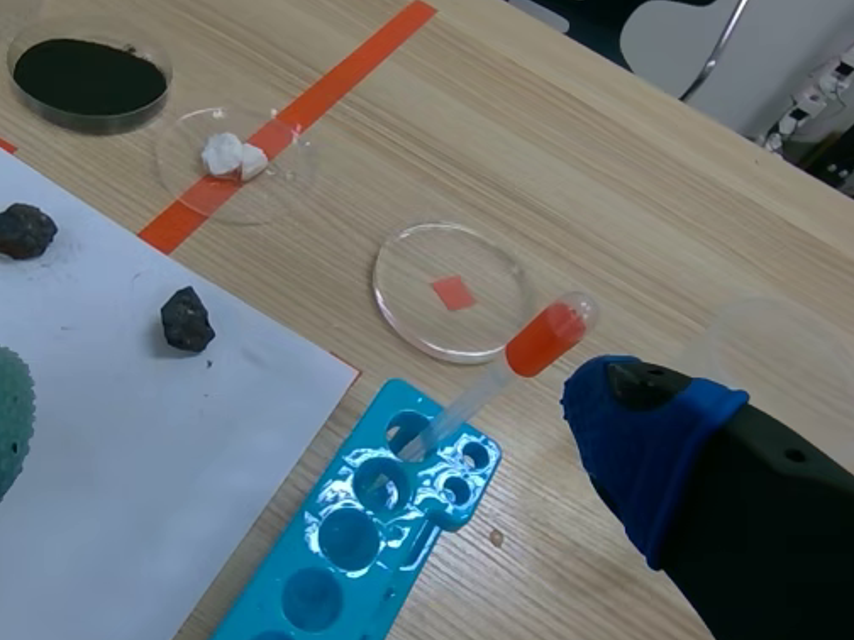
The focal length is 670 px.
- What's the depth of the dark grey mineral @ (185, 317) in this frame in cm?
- 29.9 centimetres
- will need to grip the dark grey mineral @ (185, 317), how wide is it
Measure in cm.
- 2.1 centimetres
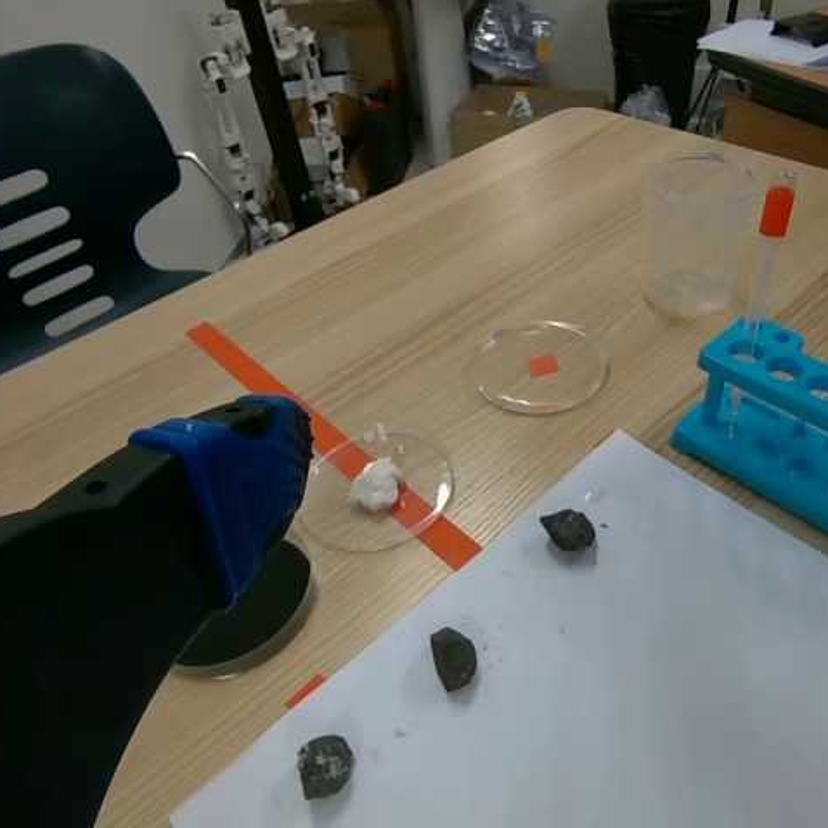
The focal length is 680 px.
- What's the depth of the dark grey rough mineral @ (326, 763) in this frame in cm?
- 26.9 centimetres
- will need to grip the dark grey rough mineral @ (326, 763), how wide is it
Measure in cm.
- 2.2 centimetres
